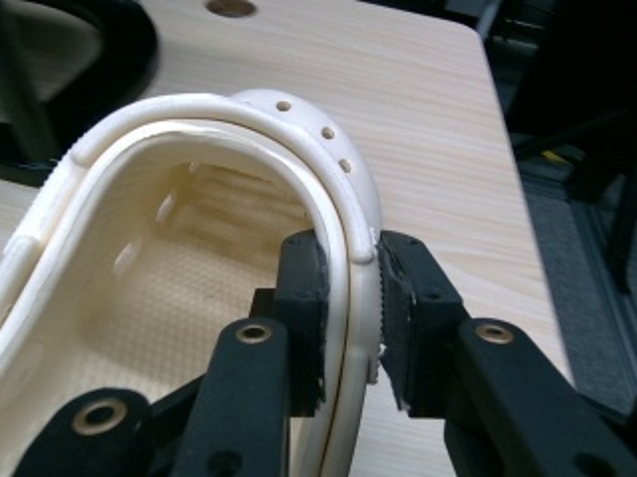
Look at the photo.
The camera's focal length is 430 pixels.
### In the actual world, point (438, 299) is how far from point (10, 84) (cm)? Reply in plain English.
Going straight from point (438, 299) to point (10, 84) covers 21.1cm.

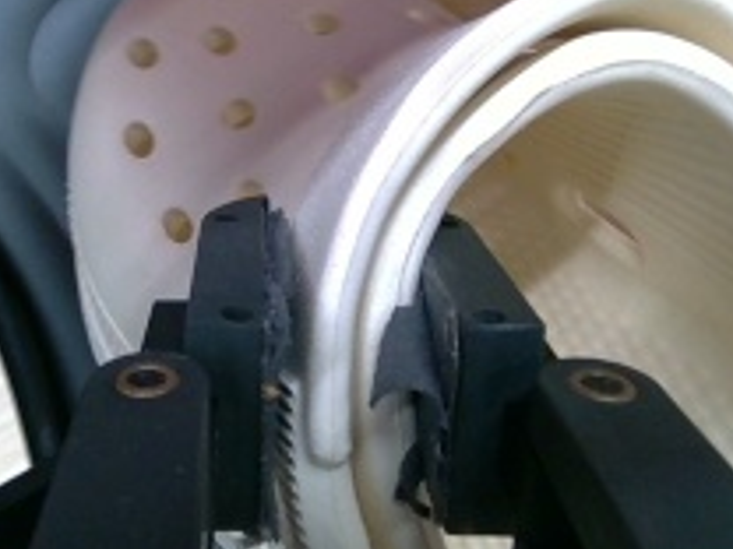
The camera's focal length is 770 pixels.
### In the actual world, point (142, 455) is how far from point (385, 392) (cm)? Reply in plain English.
Going straight from point (142, 455) to point (385, 392) covers 2.9cm.

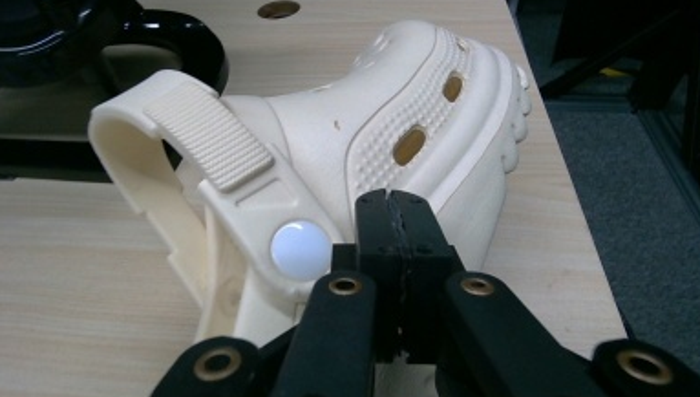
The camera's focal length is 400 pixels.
### In the actual world, point (600, 138) is how far from point (689, 346) (cm)? Reply in plain English.
Going straight from point (600, 138) to point (689, 346) covers 61.9cm.

